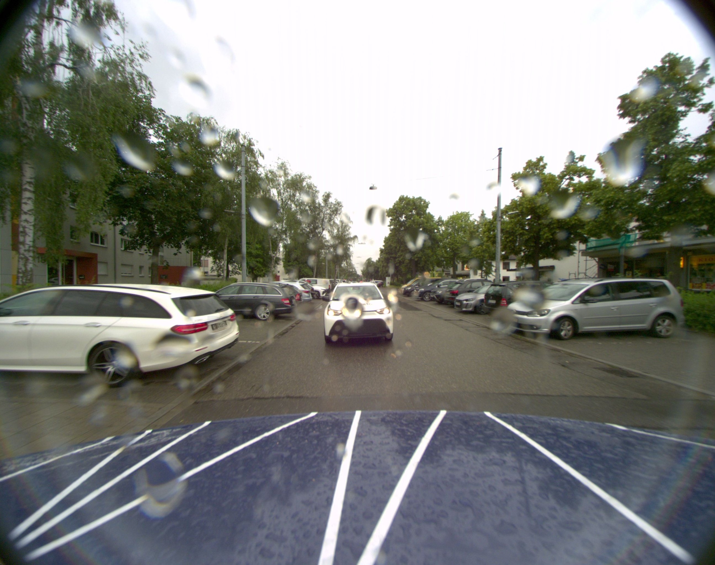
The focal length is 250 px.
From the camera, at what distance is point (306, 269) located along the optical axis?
71.7 meters

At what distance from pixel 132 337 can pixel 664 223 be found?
18726 mm

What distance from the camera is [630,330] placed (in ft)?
21.8

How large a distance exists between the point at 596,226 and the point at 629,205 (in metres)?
1.92

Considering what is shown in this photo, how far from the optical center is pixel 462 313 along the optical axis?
13.0m

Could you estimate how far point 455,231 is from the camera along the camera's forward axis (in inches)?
1423

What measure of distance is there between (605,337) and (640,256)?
17.6 metres

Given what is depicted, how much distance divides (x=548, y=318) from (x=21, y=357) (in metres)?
10.3

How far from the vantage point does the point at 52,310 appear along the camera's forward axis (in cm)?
374

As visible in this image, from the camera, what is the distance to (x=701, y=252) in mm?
15050

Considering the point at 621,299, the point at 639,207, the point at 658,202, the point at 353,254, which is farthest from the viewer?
the point at 353,254

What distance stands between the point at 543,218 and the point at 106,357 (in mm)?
23866

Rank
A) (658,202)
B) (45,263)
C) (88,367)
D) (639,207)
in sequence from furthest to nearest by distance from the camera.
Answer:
(639,207), (658,202), (45,263), (88,367)

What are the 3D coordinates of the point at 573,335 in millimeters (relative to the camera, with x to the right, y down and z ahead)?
(5691, 1339, 6651)

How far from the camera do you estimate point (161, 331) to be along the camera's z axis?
12.2 ft

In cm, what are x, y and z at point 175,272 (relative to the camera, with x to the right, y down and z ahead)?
(-2409, -163, 3306)

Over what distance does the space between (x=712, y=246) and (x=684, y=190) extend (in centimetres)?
633

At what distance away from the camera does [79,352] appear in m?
3.55

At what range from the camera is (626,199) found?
11175mm

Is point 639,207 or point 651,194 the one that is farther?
point 639,207

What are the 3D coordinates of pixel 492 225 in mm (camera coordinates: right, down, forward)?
(11868, -5291, 22354)

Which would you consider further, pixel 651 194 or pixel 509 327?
pixel 651 194

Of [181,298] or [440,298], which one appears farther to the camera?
[440,298]
